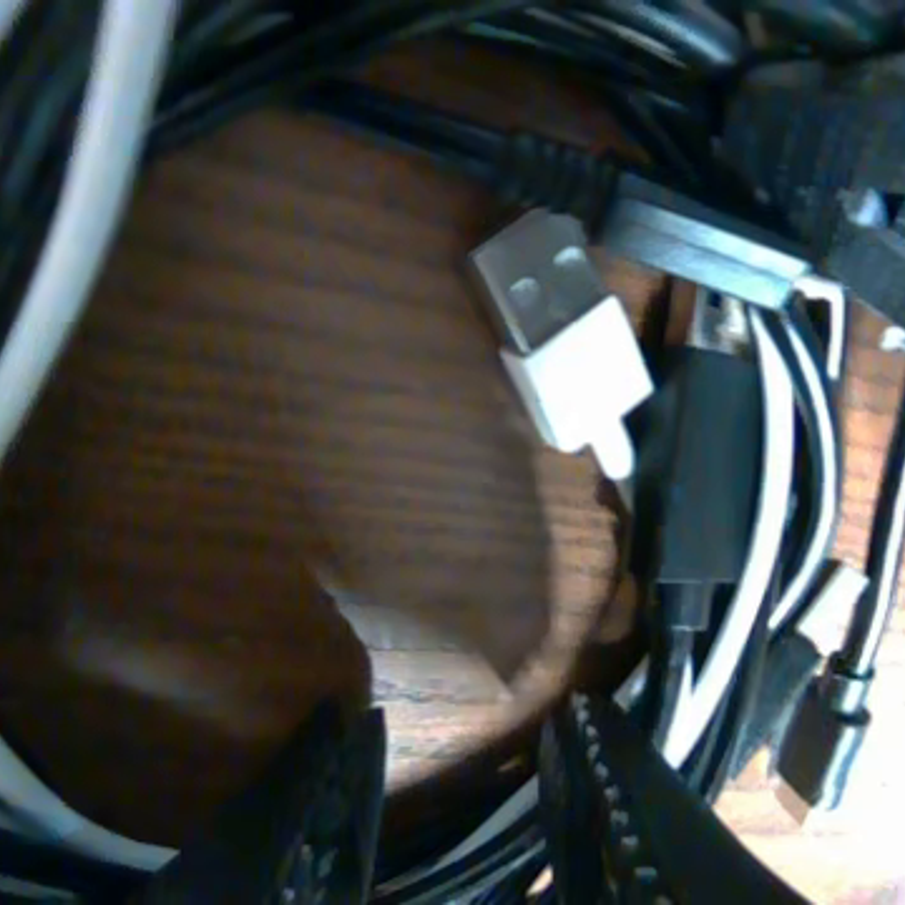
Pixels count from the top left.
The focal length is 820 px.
Let's figure out how wide the white USB plug is. 15 mm
Please tell me the depth of the white USB plug as seen from the camera. 91 mm
